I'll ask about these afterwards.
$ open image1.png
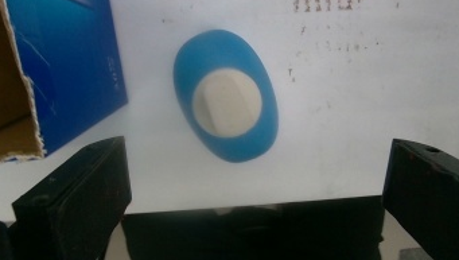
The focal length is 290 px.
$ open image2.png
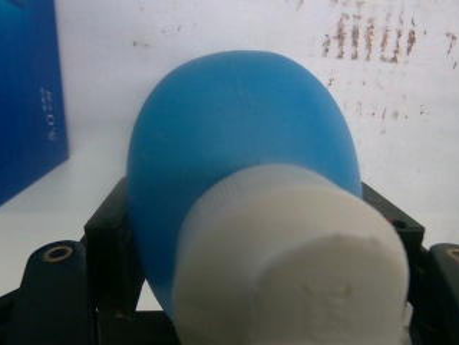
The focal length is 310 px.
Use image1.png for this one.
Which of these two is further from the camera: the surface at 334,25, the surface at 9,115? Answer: The surface at 334,25
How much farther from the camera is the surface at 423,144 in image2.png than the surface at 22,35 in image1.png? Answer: 5.5 inches
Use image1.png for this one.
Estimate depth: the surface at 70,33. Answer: About 8.5 inches
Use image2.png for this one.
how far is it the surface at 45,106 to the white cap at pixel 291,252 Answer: About 8.0 inches
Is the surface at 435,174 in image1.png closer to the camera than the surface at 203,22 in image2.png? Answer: Yes
